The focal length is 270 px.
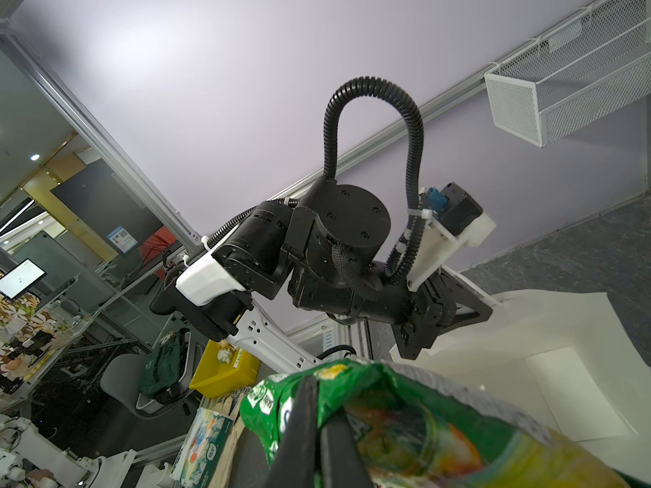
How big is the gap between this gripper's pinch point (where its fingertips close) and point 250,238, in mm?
181

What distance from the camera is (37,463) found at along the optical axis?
0.706 meters

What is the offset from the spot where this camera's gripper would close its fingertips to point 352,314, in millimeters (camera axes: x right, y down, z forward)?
(29, 14, 165)

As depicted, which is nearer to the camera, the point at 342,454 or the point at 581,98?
the point at 342,454

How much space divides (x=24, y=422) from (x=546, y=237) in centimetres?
141.4

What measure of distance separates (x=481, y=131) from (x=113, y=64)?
752 millimetres

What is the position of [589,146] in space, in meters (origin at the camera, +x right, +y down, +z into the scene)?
(0.548, -0.190, 0.590)

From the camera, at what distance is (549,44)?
48.0cm

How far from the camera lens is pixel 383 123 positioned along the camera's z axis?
566mm

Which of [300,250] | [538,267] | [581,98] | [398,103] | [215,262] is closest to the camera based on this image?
[398,103]

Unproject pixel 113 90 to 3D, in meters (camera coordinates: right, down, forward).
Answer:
(-0.441, -0.297, 0.541)

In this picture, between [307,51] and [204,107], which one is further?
[204,107]

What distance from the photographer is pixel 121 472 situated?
0.774 meters

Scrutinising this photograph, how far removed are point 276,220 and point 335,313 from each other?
10.3cm

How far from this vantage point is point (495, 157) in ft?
1.962

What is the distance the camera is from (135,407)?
1195mm

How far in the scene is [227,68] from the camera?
20.46 inches

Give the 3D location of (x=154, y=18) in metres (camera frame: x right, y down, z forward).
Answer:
(-0.316, -0.387, 0.479)

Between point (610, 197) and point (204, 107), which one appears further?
point (610, 197)

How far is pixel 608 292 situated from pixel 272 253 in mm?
615

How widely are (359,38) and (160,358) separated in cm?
147.6

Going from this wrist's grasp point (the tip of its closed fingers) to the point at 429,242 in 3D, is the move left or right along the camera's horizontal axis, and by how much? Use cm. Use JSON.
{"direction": "right", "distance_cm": 9.3}

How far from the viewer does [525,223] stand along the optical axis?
671 millimetres

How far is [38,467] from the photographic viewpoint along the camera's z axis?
70.3cm

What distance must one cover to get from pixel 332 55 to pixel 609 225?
0.658 m

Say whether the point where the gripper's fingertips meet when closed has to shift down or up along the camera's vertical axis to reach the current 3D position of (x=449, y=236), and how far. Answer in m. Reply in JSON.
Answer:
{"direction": "up", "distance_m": 0.055}

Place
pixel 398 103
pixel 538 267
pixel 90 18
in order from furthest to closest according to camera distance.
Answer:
1. pixel 538 267
2. pixel 90 18
3. pixel 398 103
